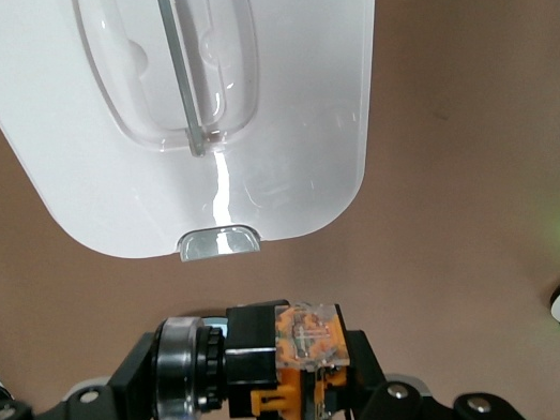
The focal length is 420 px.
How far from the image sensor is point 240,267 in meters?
0.582

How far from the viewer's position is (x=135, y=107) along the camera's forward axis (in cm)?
25.6

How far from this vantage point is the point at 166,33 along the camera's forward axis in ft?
0.724

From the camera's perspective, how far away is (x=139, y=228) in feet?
1.031

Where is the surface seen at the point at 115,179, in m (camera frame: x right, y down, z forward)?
(-0.114, -0.021, 0.286)

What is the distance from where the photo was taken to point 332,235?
1.841 feet

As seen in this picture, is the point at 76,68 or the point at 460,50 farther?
the point at 460,50

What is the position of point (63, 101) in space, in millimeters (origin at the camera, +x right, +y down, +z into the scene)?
(-132, -66, 248)

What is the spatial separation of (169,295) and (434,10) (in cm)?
48.9

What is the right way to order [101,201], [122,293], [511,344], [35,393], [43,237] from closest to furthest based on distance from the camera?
[101,201] → [43,237] → [122,293] → [35,393] → [511,344]

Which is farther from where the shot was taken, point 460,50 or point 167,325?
point 460,50

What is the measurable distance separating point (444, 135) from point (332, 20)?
0.292 metres

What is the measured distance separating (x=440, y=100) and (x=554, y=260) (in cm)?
38.6

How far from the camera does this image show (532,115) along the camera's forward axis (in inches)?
18.60

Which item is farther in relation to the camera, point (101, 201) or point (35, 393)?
point (35, 393)

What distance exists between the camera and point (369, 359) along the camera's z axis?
13.2 centimetres

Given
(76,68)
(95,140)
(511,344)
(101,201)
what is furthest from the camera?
(511,344)

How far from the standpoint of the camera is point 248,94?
0.846 feet

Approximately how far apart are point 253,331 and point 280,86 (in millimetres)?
166

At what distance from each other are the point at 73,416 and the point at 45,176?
218 millimetres

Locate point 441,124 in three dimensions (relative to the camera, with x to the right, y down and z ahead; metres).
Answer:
(0.184, -0.097, 0.467)

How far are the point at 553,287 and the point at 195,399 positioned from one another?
75.4cm

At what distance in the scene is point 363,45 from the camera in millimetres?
247
